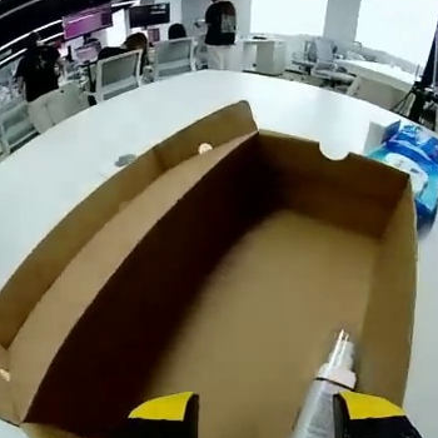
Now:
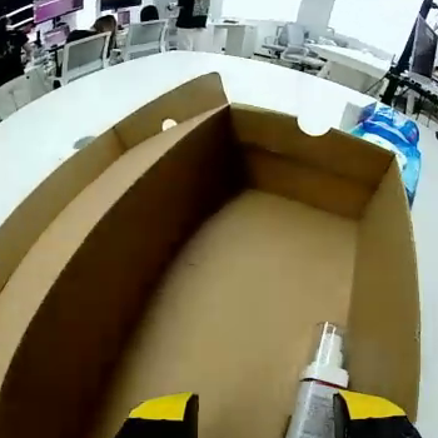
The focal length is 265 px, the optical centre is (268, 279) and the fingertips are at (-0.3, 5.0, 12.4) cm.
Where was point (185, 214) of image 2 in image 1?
[221, 230]
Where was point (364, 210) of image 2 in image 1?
[384, 229]
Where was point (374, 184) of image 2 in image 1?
[393, 204]
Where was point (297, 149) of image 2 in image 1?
[321, 172]
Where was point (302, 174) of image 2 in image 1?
[327, 195]
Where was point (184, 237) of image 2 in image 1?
[220, 250]
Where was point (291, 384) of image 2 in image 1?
[304, 381]
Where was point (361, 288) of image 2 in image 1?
[375, 299]
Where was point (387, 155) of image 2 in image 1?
[402, 177]
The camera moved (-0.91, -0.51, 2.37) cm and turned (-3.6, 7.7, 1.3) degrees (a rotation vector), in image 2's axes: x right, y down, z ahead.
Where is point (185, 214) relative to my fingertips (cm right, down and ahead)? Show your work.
Match in image 1: (221, 230)
Lens distortion: small
Corrected for the turn = (221, 230) rotated by (3.6, -7.7, -1.3) degrees = (181, 212)
Shift in x = 181 - 185 = -4 px, too small to triangulate
Depth ≈ 20.0 cm
Right of the camera ≈ -6.6 cm
Down from the camera ≈ -5.2 cm
From the fingertips = (right, down, depth) - fingertips = (-6.6, -5.2, 20.0) - (-0.3, 5.0, 12.4) = (-6.3, -10.2, 7.6) cm
If I closed now, would that point be between the fingertips? no
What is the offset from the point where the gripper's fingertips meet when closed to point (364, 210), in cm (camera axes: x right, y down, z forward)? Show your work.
Match in image 1: (384, 229)
Lens distortion: too large to triangulate
Depth ≈ 24.4 cm
Right of the camera ≈ 9.6 cm
Down from the camera ≈ -6.8 cm
From the fingertips = (right, down, depth) - fingertips = (9.6, -6.8, 24.4) - (-0.3, 5.0, 12.4) = (9.9, -11.8, 12.0) cm
If I closed now, would that point be between the fingertips? no
